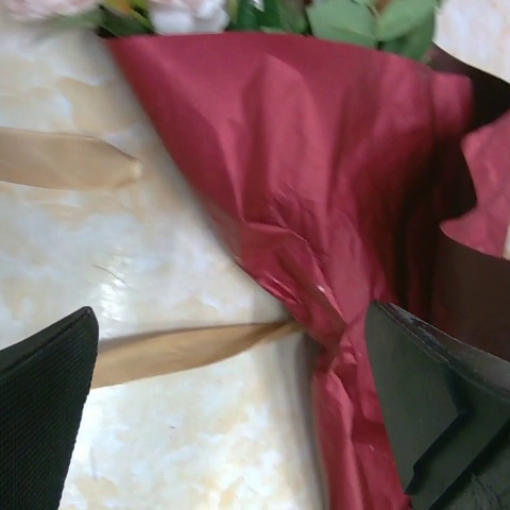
If this image were projected onto a see-through screen, is the bouquet at <340, 142> on the left or right for viewers behind the screen?

left

Poking the tan satin ribbon at <18, 156> so it moves toward the image's vertical centre line: left or right side?

left

